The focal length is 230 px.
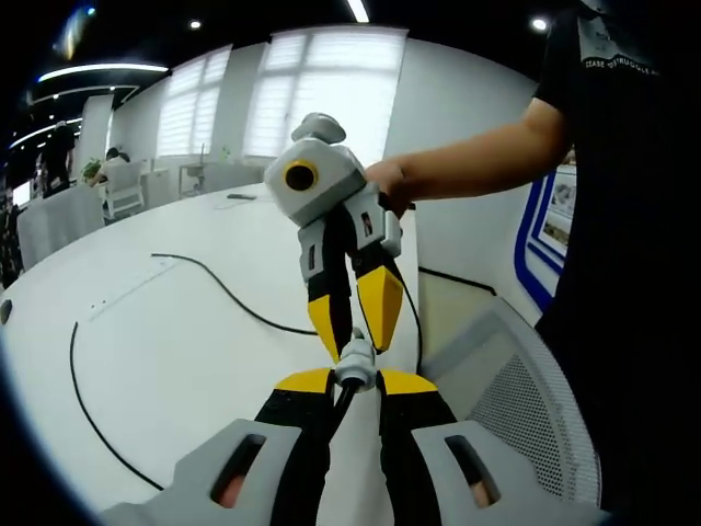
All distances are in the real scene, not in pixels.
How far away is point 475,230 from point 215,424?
2.485 meters

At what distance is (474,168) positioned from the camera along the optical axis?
240mm

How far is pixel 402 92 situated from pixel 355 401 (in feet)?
8.186

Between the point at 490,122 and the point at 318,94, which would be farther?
the point at 318,94

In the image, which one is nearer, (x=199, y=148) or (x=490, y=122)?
(x=490, y=122)

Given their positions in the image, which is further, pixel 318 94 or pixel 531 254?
pixel 318 94

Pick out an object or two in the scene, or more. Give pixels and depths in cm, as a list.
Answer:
- gland (356, 356): 11.4 cm

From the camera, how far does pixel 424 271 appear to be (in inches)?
99.10

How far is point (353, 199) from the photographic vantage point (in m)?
0.192

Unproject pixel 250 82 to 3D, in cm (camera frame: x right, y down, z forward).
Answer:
(-138.6, -242.6, 212.9)

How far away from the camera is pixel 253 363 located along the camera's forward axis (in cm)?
28.8

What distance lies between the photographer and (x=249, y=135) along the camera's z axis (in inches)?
95.80

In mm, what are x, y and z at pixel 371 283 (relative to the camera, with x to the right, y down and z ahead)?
(11, 11, 147)

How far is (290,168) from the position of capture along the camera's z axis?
0.547 feet

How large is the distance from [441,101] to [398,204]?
2272 mm

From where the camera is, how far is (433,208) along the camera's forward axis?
220.8 cm

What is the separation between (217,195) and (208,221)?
52.8cm

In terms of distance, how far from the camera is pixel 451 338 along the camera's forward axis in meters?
0.316
